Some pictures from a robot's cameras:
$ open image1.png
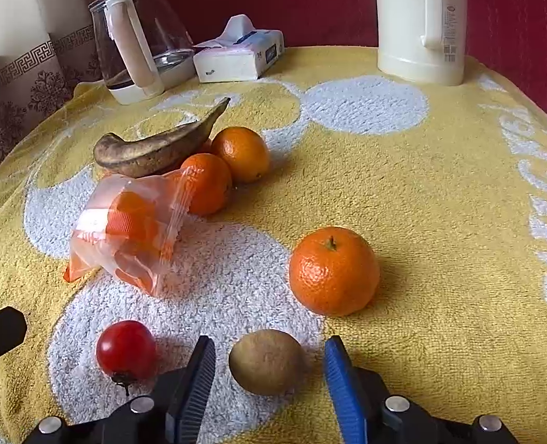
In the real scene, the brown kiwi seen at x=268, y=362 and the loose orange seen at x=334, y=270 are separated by 0.044 m, point to point.
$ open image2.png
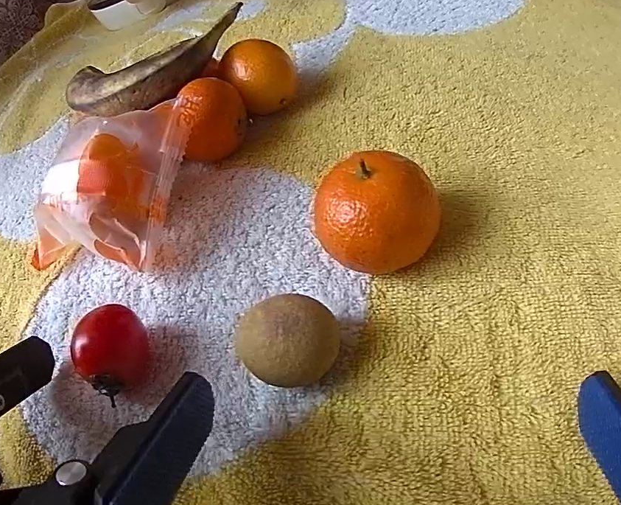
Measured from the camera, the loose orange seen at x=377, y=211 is 0.128 m away.
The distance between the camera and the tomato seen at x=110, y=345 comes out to 0.133 m.
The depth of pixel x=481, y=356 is 0.121 m.
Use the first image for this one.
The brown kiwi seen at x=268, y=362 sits 0.106 m from the camera.
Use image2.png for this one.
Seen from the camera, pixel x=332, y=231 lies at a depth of 0.136 m.
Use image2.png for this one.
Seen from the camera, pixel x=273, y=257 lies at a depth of 0.166 m.
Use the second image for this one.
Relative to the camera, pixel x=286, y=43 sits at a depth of 0.278 m.
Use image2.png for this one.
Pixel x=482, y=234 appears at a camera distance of 0.148 m.
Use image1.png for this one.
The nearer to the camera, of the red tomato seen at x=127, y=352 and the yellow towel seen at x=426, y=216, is the red tomato.
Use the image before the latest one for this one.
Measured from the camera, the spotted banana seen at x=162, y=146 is 0.187 m away.
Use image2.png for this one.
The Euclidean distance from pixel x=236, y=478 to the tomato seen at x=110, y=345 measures 0.057 m.
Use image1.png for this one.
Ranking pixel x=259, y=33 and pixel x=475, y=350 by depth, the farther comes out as pixel x=259, y=33.
